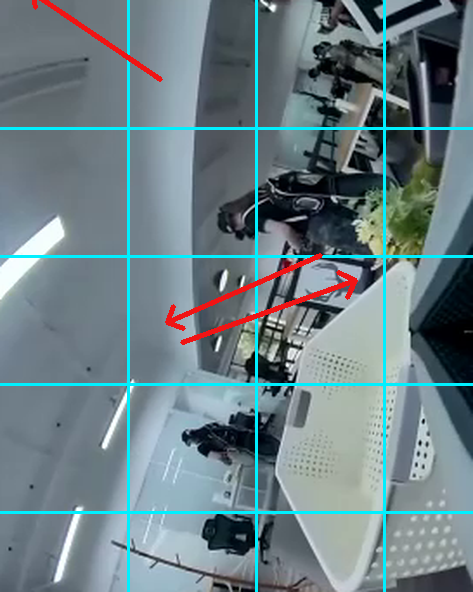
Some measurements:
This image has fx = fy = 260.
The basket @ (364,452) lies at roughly 37 centimetres from the camera.
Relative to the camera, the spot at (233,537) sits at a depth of 279 centimetres.
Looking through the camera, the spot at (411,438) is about 12 centimetres away.
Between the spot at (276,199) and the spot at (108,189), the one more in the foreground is the spot at (276,199).
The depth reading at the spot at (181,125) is 239 centimetres.
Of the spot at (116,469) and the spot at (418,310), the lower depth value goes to the spot at (418,310).
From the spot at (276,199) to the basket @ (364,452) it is 162 centimetres.
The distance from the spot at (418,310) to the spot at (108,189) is 361 centimetres.
